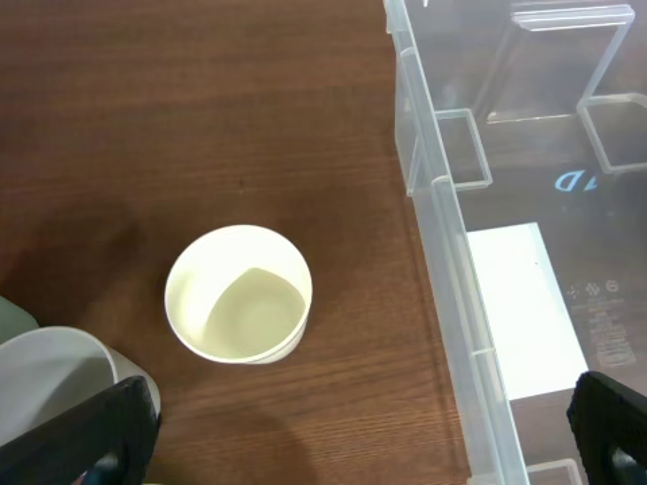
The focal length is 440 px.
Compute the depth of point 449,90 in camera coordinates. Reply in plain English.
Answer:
Its depth is about 0.351 metres.
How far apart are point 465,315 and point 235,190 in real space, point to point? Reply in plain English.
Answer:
Approximately 0.237 metres.
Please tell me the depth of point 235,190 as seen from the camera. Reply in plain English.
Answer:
0.366 metres or so.
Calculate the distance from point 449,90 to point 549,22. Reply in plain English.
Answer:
I'd say 0.086 metres.
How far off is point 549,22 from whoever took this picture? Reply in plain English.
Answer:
Its depth is about 0.295 metres.
